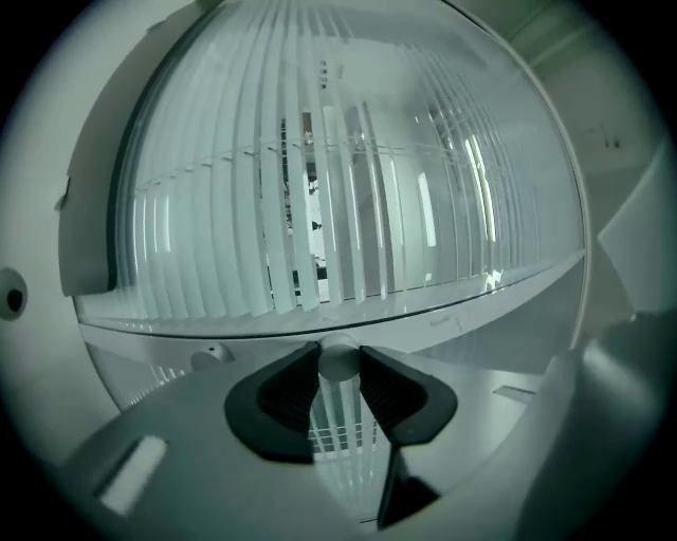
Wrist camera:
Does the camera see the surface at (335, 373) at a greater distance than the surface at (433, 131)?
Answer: no
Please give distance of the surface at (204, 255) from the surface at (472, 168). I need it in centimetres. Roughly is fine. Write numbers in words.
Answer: thirty centimetres
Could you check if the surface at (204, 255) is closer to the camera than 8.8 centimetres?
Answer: no
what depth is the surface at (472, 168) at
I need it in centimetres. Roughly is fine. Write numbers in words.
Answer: fourteen centimetres
